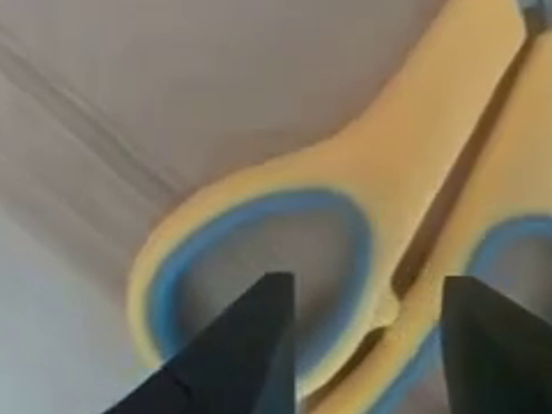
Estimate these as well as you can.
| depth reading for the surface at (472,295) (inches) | 3.5 |
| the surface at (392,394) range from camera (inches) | 5.0 |
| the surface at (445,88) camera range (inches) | 4.3 |
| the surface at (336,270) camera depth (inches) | 4.9 |
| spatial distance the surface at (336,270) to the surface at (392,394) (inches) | 0.9 |
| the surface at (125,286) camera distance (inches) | 5.1 |
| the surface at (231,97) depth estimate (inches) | 4.6 |
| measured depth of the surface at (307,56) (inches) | 4.5 |
